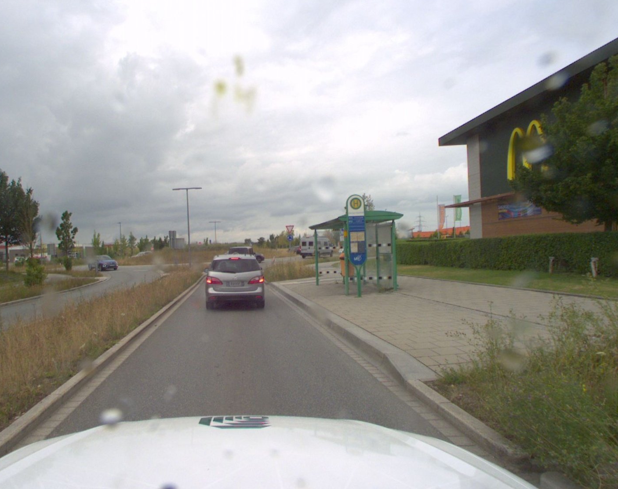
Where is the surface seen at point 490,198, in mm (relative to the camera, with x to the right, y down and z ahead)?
(11206, -2847, 30321)

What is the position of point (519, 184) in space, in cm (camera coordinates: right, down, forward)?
(700, -200, 1650)

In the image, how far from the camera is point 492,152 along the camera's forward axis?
3136cm

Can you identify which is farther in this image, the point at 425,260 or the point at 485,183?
the point at 485,183

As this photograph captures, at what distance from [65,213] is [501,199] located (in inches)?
1434

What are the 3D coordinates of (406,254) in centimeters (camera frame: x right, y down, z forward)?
(603, 67, 2991)

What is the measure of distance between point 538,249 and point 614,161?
4430 millimetres

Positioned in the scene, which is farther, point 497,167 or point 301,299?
point 497,167

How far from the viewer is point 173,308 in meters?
12.2

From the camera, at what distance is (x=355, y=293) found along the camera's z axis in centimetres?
1390

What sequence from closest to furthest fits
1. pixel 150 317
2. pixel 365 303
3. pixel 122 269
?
1. pixel 150 317
2. pixel 365 303
3. pixel 122 269

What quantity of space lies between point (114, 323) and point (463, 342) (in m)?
5.84

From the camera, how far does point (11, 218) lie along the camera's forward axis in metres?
29.1

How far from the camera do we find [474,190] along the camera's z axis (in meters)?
33.6

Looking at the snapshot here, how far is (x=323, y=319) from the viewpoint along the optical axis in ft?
31.5

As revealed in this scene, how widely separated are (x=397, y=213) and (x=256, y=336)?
718cm

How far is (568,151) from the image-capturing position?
47.9 feet

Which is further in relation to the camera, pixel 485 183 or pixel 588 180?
pixel 485 183

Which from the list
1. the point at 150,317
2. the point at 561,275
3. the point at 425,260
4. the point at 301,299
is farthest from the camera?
the point at 425,260

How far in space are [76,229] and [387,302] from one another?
122 ft

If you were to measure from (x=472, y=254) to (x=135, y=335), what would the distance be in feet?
59.0

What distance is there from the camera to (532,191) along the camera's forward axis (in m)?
16.0

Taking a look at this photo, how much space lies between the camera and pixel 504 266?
1969 centimetres
